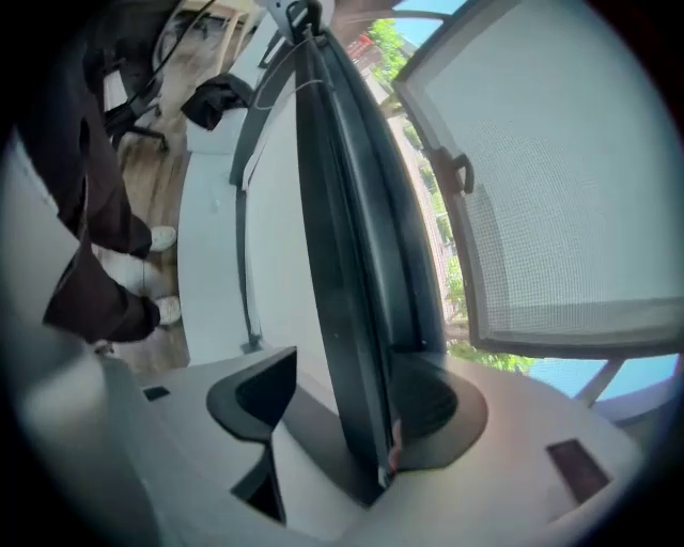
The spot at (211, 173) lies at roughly 674 mm from the camera.
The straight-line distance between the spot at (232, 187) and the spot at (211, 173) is 160 mm.
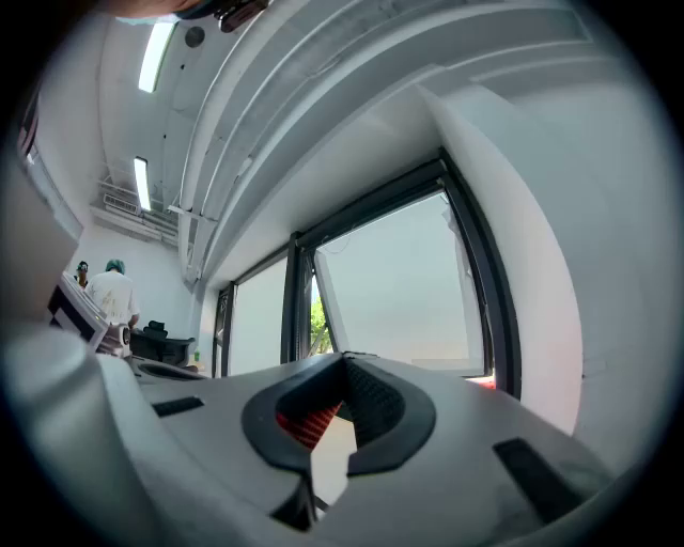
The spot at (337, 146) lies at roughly 496 mm from the camera.
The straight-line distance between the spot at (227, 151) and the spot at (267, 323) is 1275 mm.
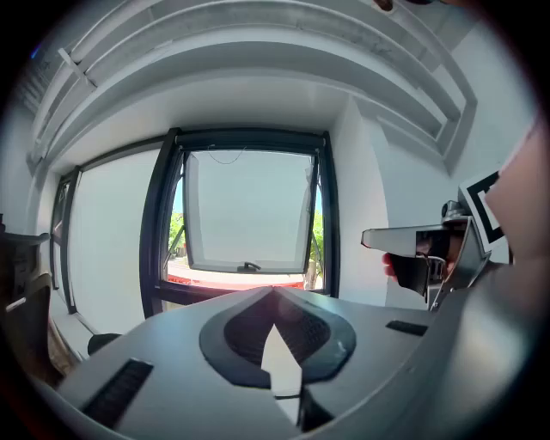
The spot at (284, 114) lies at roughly 553 mm from the camera.
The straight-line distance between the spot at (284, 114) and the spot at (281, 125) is 78 mm.
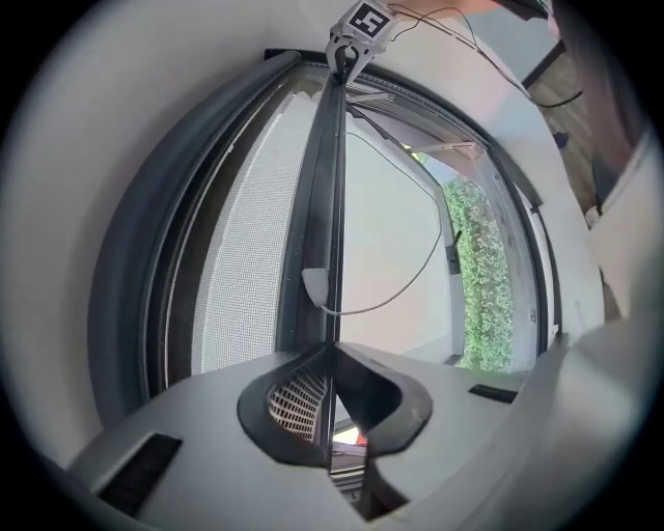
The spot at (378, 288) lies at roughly 324 mm from the camera.
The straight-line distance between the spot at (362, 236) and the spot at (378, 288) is 115 mm.
